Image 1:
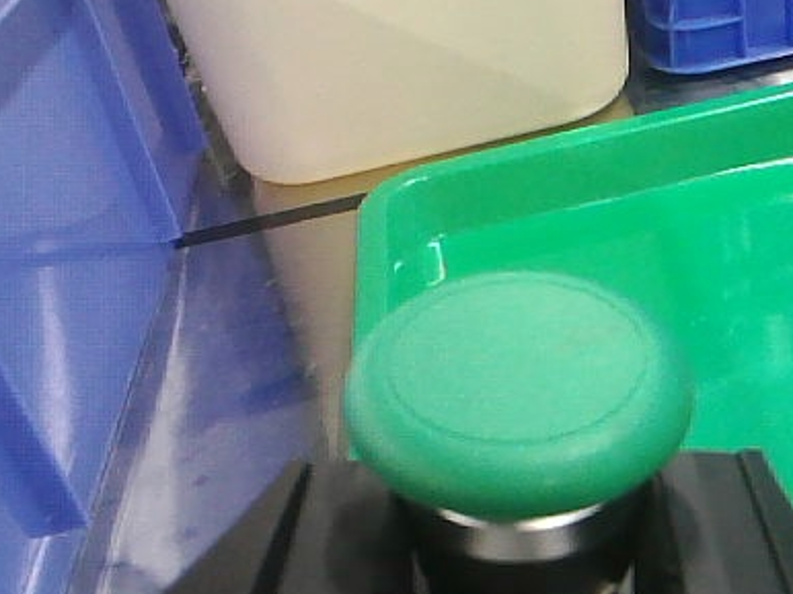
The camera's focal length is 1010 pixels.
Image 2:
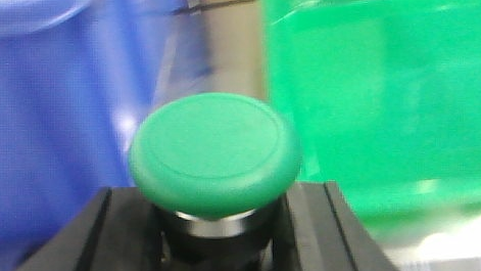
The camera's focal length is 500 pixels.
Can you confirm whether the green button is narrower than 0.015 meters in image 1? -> Nope
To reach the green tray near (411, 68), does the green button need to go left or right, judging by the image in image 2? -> right
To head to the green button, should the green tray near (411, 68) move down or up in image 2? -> down
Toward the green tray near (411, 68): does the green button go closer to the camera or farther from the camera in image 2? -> farther
